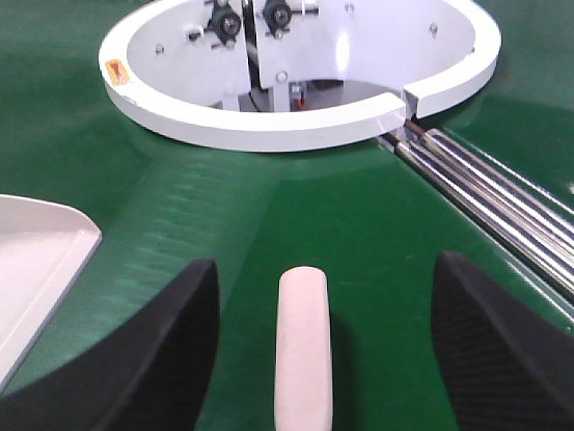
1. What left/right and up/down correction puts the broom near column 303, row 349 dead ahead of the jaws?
I'd say 12 mm left and 177 mm down.
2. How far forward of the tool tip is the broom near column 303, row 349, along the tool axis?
Around 185 mm to go.
